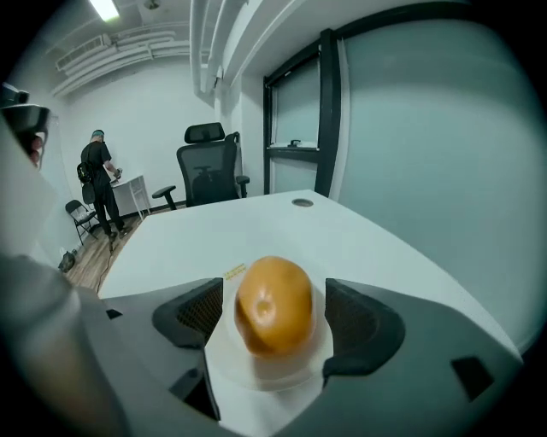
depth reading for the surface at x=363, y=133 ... 56 centimetres
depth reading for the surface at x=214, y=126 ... 95 centimetres
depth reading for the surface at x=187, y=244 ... 23 centimetres
